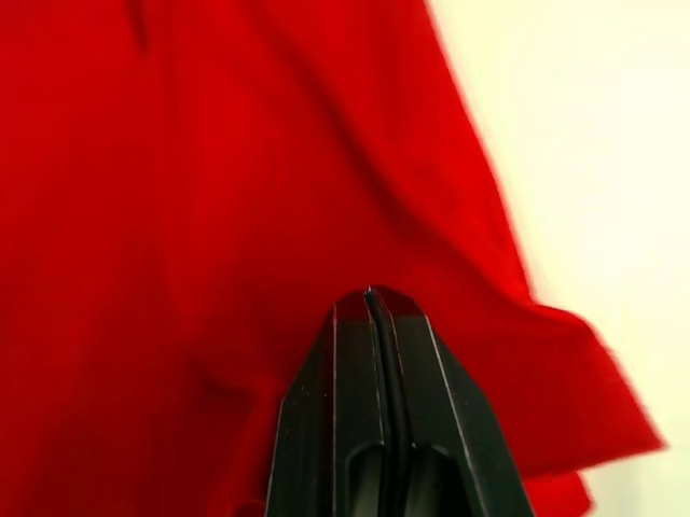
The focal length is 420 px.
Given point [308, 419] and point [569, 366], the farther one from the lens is point [569, 366].
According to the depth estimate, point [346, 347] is 7 centimetres from the camera.
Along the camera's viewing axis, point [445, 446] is 6 centimetres out.
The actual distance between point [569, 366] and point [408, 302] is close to 4 centimetres.
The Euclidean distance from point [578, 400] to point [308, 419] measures 6 centimetres.
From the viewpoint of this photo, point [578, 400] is 9 centimetres away.
